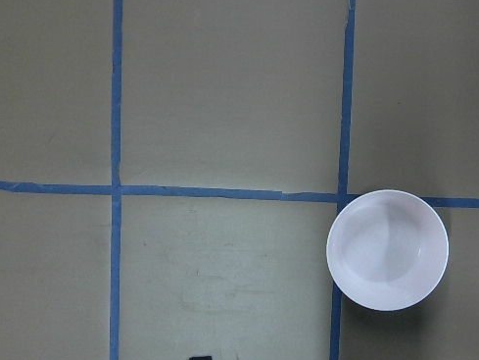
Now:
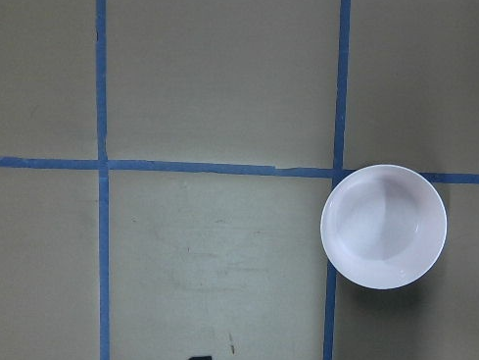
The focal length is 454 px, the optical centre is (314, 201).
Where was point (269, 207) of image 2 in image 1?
[276, 231]
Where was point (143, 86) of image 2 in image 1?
[156, 115]
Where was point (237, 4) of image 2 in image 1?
[246, 38]
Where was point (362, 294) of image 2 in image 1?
[367, 316]
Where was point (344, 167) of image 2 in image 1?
[348, 192]
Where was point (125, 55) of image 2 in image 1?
[140, 86]
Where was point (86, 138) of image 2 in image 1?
[100, 165]
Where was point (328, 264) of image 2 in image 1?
[333, 286]
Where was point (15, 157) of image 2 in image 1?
[31, 183]
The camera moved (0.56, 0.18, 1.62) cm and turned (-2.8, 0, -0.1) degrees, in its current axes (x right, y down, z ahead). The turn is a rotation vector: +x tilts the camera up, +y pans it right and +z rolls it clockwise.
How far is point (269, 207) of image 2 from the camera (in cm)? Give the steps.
Match in image 1: (276, 231)
Lens distortion: small
With the camera's turn undone = (276, 231) rotated by (2.8, 0, 0.1) degrees = (276, 209)
Parallax in x = 276 - 269 = 7 px, too small to triangulate
Depth ≈ 47.3 cm
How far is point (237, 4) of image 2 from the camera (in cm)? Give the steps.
Match in image 1: (246, 38)
Lens distortion: small
With the camera's turn undone = (246, 38) rotated by (2.8, 0, 0.1) degrees = (245, 12)
Parallax in x = 245 - 237 = 8 px, too small to triangulate
Depth ≈ 44.8 cm
